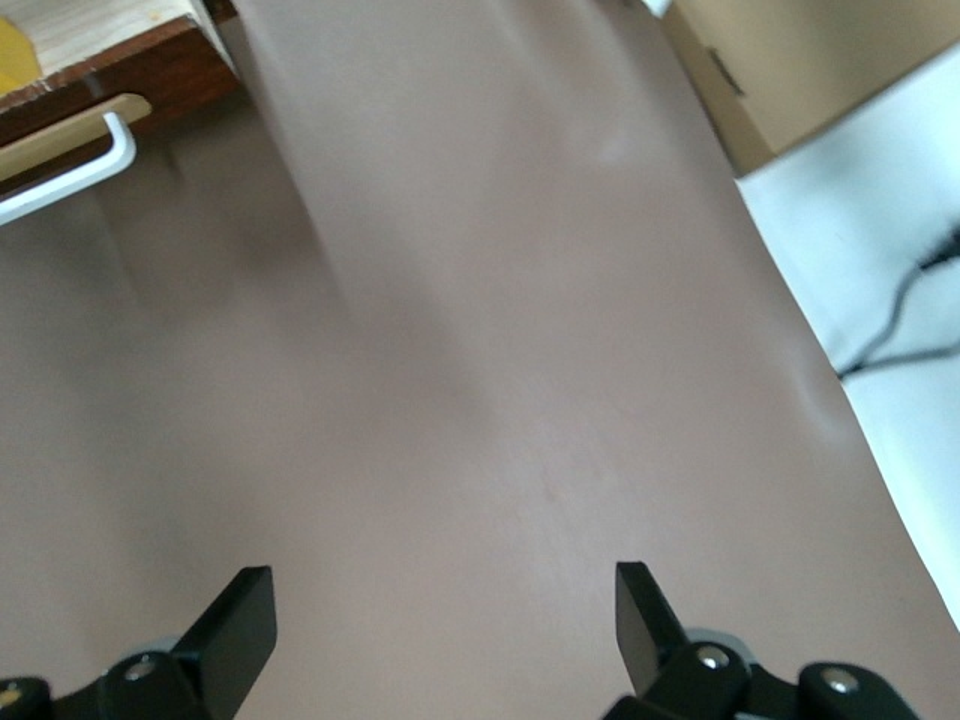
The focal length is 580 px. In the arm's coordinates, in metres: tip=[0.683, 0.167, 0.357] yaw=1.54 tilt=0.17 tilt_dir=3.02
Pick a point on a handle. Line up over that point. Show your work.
Handle: at (117, 158)
Spot straight below the gripper: (462, 452)
Error right in the picture ≈ -0.224 m
Error up in the picture ≈ 0.212 m
Picture right, in the arm's axes = (cos(yaw), sin(yaw)) = (cos(1.54), sin(1.54)) = (0.031, 1.000)
Picture up, in the arm's axes = (-sin(yaw), cos(yaw)) = (-1.000, 0.031)
Move = error right × picture right + error up × picture up = -0.224 × (0.031, 1.000) + 0.212 × (-1.000, 0.031) = (-0.219, -0.217) m
Target = tip + move = (0.683, 0.167) + (-0.219, -0.217) = (0.464, -0.050) m
Distance to move = √((-0.219)² + (-0.217)²) = 0.308 m
Lined up before the move (within 0.02 m)? 0.308 ≥ 0.02, so no
